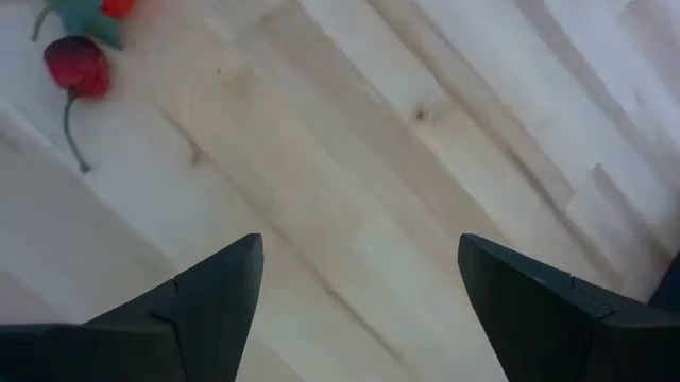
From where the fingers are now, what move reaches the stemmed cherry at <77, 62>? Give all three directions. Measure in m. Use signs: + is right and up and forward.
[-0.114, 0.055, 0.049]
